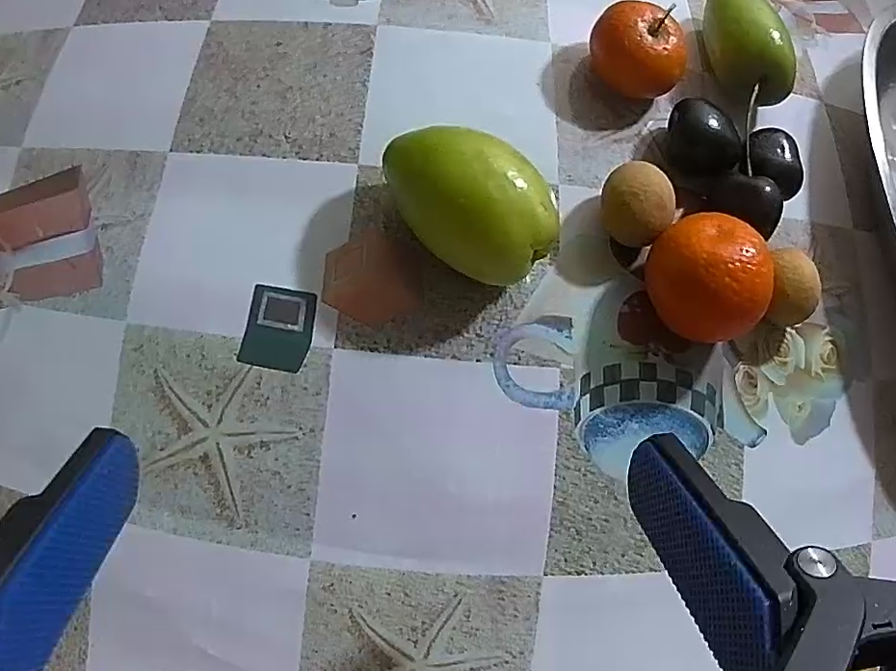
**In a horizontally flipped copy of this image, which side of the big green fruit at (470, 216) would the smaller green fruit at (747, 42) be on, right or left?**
Left

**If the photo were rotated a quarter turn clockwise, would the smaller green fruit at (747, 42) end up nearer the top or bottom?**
Bottom

